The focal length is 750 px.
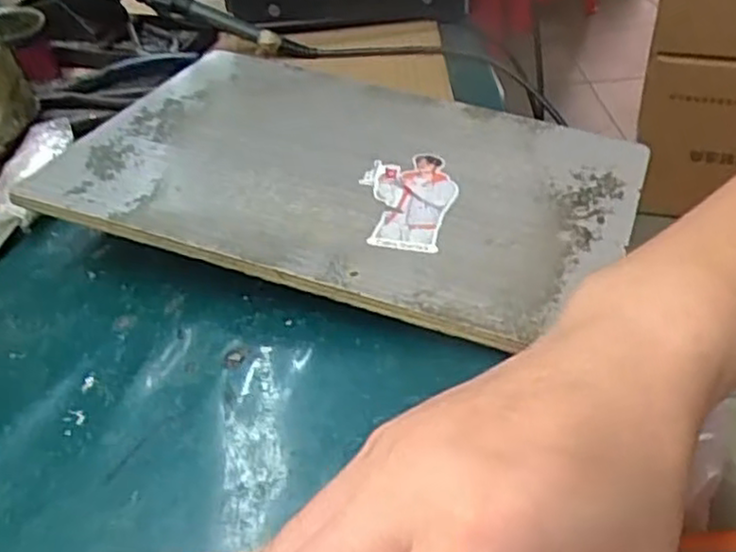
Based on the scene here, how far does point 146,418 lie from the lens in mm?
323

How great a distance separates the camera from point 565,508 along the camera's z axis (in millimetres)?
164

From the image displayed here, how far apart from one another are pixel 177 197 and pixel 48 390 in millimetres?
113

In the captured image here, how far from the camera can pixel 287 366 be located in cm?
33.6

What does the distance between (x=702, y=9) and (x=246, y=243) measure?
4.338 feet

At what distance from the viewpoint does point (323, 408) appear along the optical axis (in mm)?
315

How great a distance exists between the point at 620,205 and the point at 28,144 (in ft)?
1.123

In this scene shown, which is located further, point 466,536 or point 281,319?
point 281,319

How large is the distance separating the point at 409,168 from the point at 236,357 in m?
0.148

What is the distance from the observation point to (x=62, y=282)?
402mm

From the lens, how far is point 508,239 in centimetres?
37.3

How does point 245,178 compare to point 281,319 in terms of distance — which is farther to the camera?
point 245,178

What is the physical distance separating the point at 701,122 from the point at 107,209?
4.541 ft

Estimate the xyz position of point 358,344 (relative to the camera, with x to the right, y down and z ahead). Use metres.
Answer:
(-0.004, 0.031, 0.343)

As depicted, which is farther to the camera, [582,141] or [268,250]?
[582,141]

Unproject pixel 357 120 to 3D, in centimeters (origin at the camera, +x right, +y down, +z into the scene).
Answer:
(-0.6, -9.6, 46.6)

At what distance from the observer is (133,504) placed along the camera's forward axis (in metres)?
0.291

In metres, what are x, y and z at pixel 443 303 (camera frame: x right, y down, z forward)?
(0.034, 0.012, 0.333)

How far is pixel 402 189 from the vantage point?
15.79 inches

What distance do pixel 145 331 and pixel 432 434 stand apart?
21.7cm

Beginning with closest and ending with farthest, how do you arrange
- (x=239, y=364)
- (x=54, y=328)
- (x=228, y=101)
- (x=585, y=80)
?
(x=239, y=364) < (x=54, y=328) < (x=228, y=101) < (x=585, y=80)

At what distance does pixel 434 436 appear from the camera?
0.184m

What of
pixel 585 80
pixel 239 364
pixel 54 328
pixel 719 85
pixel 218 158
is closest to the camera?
pixel 239 364
